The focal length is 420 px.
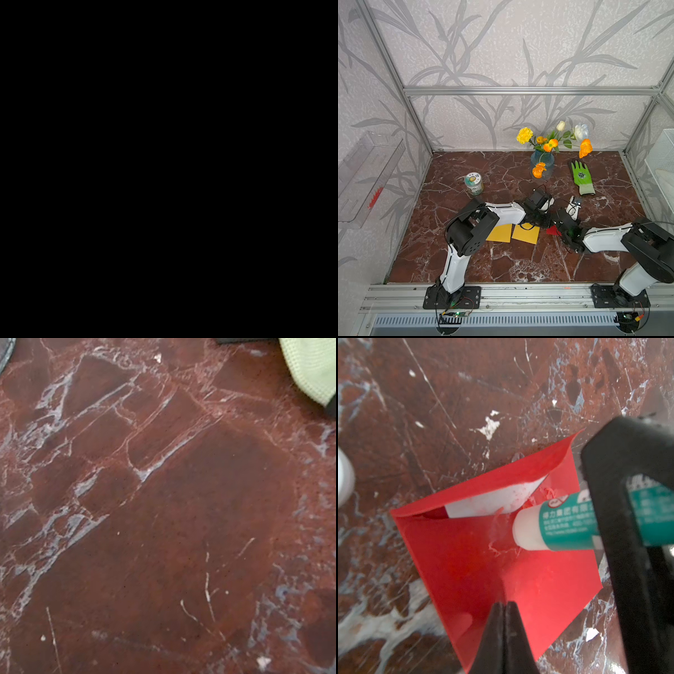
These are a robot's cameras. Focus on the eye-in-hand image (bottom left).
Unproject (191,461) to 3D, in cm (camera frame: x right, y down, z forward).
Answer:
(1.0, -1.9, 19.6)

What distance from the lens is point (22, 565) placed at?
18.3 cm

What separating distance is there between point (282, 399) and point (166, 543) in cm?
8.6

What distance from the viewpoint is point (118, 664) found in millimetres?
155

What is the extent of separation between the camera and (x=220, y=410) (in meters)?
0.208

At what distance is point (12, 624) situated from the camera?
170mm

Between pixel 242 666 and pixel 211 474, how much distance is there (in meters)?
0.077

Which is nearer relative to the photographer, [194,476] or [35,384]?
[194,476]

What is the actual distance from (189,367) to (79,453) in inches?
2.89

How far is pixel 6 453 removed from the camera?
22.1cm

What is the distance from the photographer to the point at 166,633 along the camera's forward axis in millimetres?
158

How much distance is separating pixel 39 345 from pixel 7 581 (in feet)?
0.501

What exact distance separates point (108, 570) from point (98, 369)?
120 mm

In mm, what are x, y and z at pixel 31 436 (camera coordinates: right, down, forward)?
(-75, -35, 223)

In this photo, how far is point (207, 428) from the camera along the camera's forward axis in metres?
0.205

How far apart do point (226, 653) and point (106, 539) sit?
6.6 centimetres

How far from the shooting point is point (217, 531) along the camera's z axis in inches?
6.93

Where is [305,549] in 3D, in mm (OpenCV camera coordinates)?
(50, 15, 166)

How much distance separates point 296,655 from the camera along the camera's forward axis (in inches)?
5.80
